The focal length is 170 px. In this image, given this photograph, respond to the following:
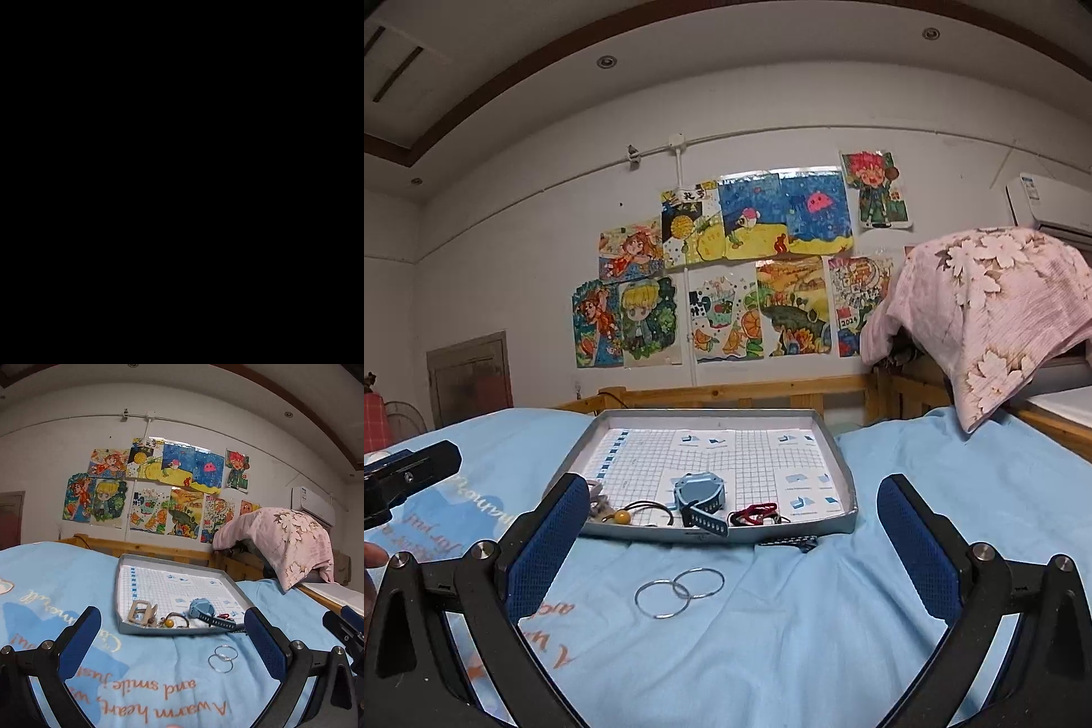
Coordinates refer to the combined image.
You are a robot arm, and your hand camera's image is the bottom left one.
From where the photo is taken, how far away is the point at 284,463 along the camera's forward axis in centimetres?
143.8

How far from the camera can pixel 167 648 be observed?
26.1 cm

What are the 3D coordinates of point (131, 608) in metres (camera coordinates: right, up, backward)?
(-0.094, -0.117, -0.301)

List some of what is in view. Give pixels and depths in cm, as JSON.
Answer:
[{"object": "beige buckle", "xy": [142, 613], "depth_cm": 30.1}, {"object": "blanket", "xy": [35, 588], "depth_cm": 22.1}, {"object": "grey tray", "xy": [176, 564], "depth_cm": 54.1}, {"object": "yellow bead", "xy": [168, 623], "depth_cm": 30.3}, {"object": "blue watch", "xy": [200, 610], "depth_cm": 33.7}]

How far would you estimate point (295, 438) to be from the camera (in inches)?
57.02

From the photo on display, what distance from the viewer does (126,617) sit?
0.301 meters

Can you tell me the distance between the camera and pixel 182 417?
1.186 m

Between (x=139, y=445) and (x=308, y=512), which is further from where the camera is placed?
(x=308, y=512)

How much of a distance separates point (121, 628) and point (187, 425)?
4.977 feet

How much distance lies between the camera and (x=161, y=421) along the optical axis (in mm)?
1161

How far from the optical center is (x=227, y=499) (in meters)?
1.352

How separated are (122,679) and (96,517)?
120.2 centimetres

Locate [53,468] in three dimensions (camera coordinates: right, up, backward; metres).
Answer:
(-1.034, 0.668, -1.022)

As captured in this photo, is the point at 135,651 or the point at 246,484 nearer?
the point at 135,651

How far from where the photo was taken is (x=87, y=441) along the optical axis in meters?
1.059

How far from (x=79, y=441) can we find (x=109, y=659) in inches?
59.80

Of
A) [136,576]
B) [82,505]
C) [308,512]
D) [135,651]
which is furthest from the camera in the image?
[308,512]

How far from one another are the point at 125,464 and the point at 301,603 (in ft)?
4.408
